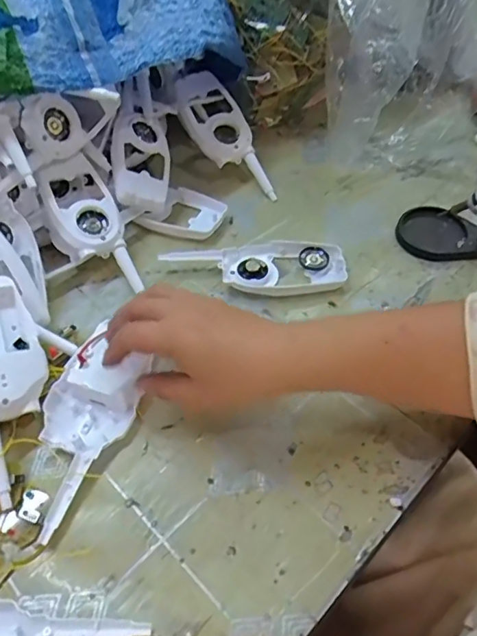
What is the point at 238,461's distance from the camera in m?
0.36

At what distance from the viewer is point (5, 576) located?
31.6 centimetres

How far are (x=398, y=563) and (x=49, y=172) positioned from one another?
467 mm

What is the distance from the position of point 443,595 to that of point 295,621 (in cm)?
18.1

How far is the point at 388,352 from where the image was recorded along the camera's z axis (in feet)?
1.01

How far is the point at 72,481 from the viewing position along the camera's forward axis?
0.34 meters

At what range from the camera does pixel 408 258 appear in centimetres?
47.9

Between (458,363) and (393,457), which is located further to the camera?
(393,457)

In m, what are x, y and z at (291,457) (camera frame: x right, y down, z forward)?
(0.038, 0.100, 0.361)

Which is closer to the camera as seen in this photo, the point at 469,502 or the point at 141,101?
the point at 469,502

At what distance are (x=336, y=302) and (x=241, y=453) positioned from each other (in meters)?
0.17

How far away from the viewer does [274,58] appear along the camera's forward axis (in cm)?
54.8

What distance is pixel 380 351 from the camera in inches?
12.18

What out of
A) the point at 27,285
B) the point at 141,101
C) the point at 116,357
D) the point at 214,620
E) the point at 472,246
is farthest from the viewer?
the point at 141,101

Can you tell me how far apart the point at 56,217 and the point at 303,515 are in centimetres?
32.1

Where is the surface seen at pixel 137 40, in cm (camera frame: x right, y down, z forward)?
(-8.9, -24.4, 44.4)

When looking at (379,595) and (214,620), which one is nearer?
(214,620)

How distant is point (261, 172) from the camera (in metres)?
0.54

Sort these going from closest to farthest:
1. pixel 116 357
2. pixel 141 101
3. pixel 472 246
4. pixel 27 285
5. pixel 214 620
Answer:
pixel 214 620
pixel 116 357
pixel 27 285
pixel 472 246
pixel 141 101

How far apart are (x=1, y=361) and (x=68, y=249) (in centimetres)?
13.9

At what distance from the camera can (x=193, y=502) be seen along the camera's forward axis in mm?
344

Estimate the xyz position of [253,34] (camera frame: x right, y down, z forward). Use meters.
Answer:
(0.016, -0.302, 0.537)

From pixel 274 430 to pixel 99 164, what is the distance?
0.30m
